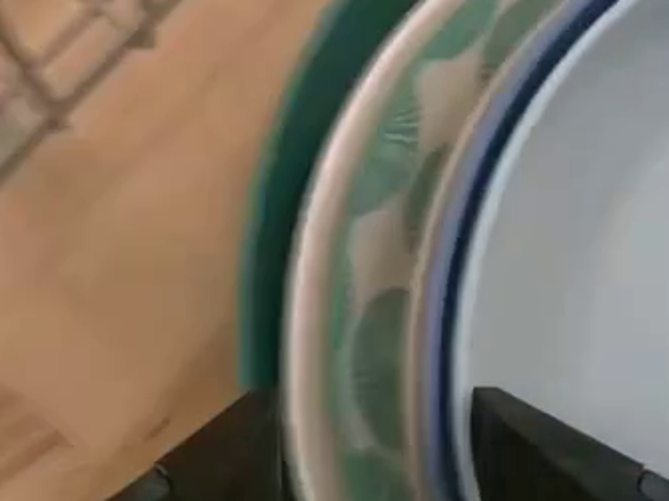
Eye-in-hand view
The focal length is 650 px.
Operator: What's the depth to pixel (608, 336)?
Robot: 13.9 centimeters
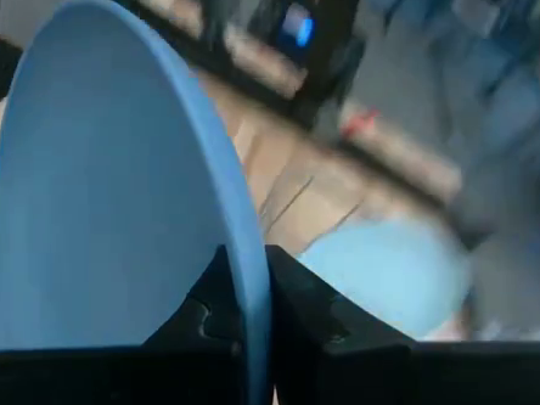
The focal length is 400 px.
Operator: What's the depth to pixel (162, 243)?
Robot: 13.4 centimeters
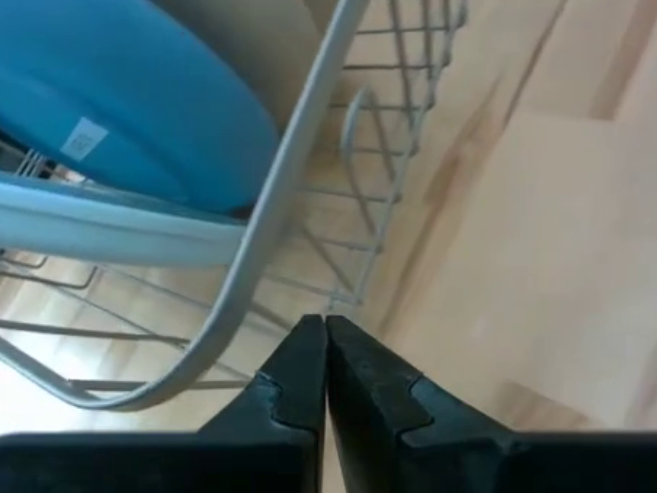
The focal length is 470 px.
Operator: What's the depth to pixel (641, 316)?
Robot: 19.2 centimeters
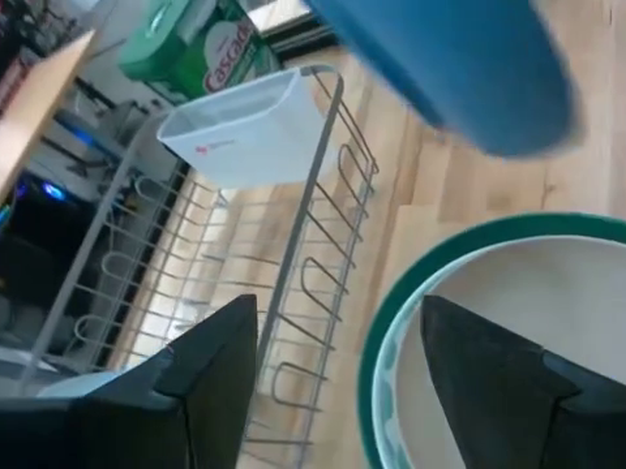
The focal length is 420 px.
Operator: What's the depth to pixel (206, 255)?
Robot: 57.8 centimeters
